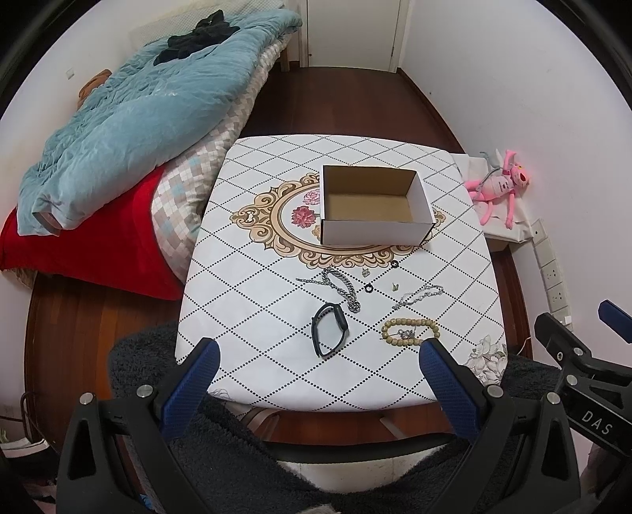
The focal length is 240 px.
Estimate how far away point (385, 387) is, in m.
0.30
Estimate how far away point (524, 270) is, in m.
0.71
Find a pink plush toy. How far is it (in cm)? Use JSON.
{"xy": [514, 177], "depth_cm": 64.2}
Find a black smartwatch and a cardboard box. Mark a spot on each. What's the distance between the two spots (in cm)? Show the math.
Black smartwatch: at (341, 320), depth ≈ 33.4 cm
Cardboard box: at (367, 206), depth ≈ 42.8 cm
Gap in the image plane ≈ 19.6 cm
Depth gap = 42.8 - 33.4 = 9.4 cm
Straight-line distance = √(gap in the image plane² + depth gap²) = √(19.6² + 9.4²) = 21.7 cm
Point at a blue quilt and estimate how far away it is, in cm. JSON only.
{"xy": [150, 111], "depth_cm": 35.1}
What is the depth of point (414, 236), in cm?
37.2
